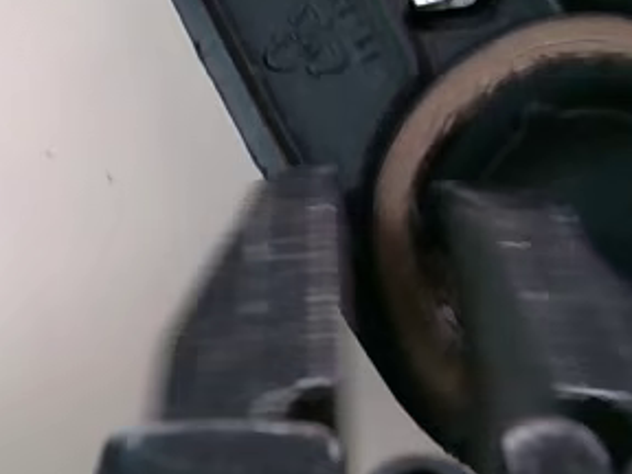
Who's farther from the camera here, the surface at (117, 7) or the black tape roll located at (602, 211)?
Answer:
surface at (117, 7)
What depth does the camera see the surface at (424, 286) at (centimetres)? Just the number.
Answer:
10.1
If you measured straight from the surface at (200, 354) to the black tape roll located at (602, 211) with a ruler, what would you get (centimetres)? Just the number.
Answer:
5.7
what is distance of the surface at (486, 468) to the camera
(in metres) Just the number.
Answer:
0.069
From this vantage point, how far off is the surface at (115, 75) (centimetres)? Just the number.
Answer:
14.2
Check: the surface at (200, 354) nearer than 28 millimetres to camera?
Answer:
no
